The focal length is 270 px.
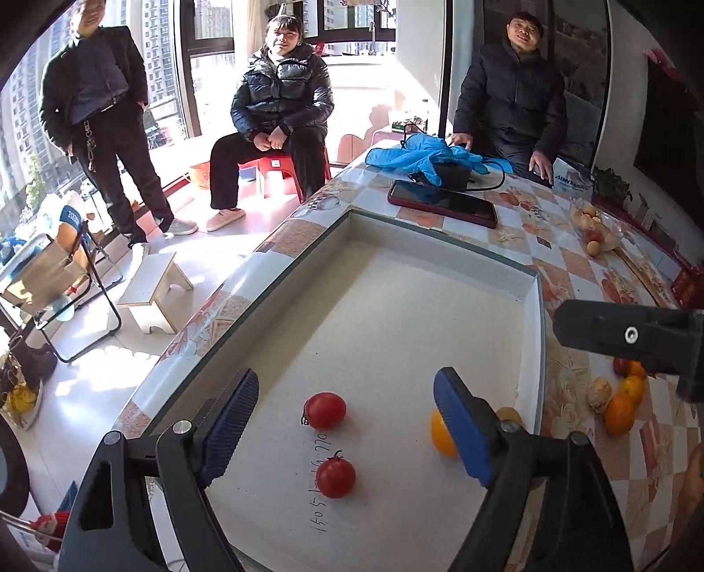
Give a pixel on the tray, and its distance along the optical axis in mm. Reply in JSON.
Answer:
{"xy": [530, 308], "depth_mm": 206}

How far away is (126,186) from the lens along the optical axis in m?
1.14

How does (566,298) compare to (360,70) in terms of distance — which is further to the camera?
(360,70)

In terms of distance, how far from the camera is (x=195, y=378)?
147 millimetres

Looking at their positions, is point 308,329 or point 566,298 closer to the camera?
point 308,329

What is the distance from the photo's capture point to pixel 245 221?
4.453 feet

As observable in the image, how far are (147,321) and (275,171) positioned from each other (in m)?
1.12

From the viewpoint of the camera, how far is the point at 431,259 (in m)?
0.27

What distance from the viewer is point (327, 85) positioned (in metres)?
1.01

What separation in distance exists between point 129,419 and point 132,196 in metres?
1.73

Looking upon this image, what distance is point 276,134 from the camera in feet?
3.51

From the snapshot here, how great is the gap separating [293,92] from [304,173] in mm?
430

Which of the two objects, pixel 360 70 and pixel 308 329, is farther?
pixel 360 70

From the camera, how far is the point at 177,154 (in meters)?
1.44

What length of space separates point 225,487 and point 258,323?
120 millimetres

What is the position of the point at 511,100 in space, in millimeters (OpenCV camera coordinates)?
(724, -869, 763)

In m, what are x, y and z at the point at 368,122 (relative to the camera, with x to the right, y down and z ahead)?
(0.142, -1.088, 1.401)

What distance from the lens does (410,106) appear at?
3.415ft
